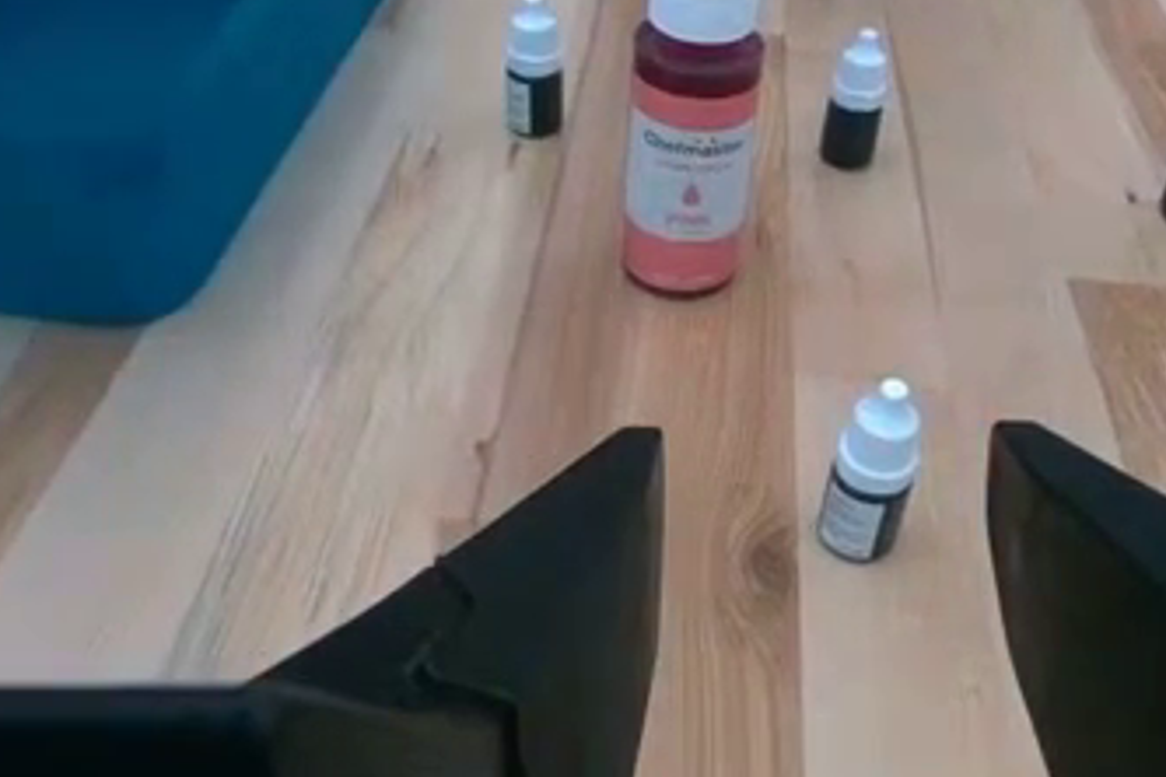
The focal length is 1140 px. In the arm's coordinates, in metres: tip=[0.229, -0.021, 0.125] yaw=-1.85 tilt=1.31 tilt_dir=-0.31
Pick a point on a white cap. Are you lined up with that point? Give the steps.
White cap: pixel (877, 453)
Spot straight below the gripper: below the image
Error right in the image ≈ 0.032 m
Error up in the image ≈ 0.105 m
Image right, in the arm's axes = (cos(yaw), sin(yaw)) = (cos(-1.85), sin(-1.85)) = (-0.276, -0.961)
Image up, in the arm's axes = (-sin(yaw), cos(yaw)) = (0.961, -0.276)
Move = error right * image right + error up * image up = 0.032 * (-0.276, -0.961) + 0.105 * (0.961, -0.276) = (0.092, -0.060) m
New position = tip + move = (0.229, -0.021) + (0.092, -0.060) = (0.321, -0.081) m
Length of the move = sqrt(0.092^2 + (-0.060)^2) = 0.110 m
Lined up (within 0.02 m)? 0.110 >= 0.02, so no
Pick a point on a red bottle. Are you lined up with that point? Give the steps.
Red bottle: pixel (698, 47)
Spot straight below the gripper: below the image
Error right in the image ≈ -0.014 m
Error up in the image ≈ 0.191 m
Image right, in the arm's axes = (cos(yaw), sin(yaw)) = (cos(-1.85), sin(-1.85)) = (-0.276, -0.961)
Image up, in the arm's axes = (-sin(yaw), cos(yaw)) = (0.961, -0.276)
Move = error right * image right + error up * image up = -0.014 * (-0.276, -0.961) + 0.191 * (0.961, -0.276) = (0.187, -0.039) m
New position = tip + move = (0.229, -0.021) + (0.187, -0.039) = (0.416, -0.060) m
Length of the move = sqrt(0.187^2 + (-0.039)^2) = 0.191 m
Lined up (within 0.02 m)? 0.191 >= 0.02, so no
